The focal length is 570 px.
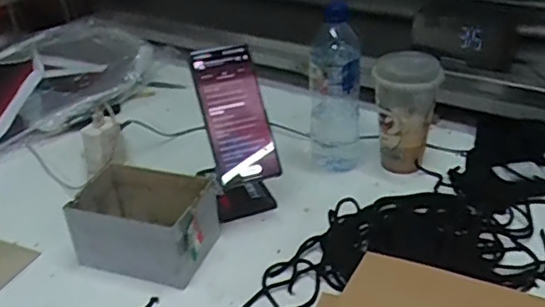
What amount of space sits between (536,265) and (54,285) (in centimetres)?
51.9

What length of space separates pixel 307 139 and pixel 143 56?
0.397 meters

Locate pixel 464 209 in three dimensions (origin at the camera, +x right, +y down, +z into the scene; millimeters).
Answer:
(228, 67, 681)

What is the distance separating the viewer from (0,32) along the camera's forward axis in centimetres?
180.8

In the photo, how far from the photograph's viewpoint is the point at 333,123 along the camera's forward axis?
0.786 m

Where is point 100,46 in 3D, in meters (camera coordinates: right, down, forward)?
(-0.347, -0.217, 1.160)

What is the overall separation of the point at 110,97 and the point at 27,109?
0.139 meters

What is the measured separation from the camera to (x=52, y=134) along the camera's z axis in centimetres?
90.9

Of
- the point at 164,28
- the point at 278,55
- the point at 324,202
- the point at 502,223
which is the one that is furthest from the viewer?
the point at 164,28

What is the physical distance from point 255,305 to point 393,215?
0.661ft

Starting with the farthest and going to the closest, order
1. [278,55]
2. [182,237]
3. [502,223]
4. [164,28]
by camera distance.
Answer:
[164,28] → [278,55] → [502,223] → [182,237]

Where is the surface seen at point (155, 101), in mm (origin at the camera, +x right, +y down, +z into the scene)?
(-216, -95, 1057)

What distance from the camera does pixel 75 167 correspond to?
2.774 feet

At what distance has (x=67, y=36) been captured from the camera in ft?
4.009

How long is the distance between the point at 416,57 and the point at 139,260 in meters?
0.426

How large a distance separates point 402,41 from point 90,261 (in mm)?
601

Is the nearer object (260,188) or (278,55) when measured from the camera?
(260,188)

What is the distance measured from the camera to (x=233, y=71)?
0.688 m

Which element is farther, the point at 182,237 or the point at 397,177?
the point at 397,177

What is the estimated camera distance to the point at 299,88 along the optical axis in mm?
1003

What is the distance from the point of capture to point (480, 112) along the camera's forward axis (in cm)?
85.5

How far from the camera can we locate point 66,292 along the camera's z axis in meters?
0.617

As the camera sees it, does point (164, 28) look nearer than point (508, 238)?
No
